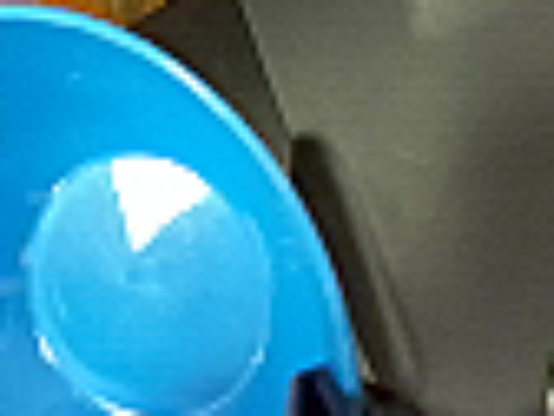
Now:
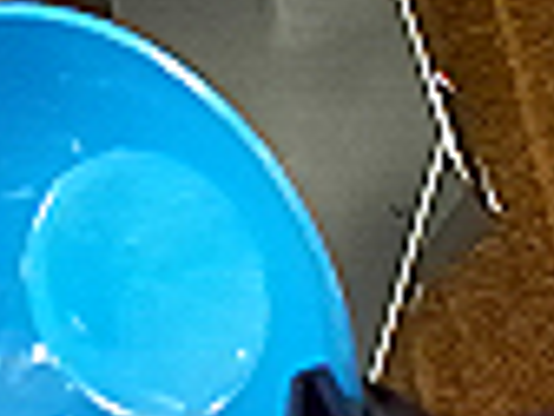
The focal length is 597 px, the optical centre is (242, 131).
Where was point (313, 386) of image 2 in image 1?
on the gripper
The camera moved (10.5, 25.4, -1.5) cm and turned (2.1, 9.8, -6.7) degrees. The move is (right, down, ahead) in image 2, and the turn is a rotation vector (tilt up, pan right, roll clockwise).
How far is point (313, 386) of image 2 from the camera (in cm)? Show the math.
Match in image 1: it moves with the camera, so can't triangulate
Depth ≈ 11.7 cm
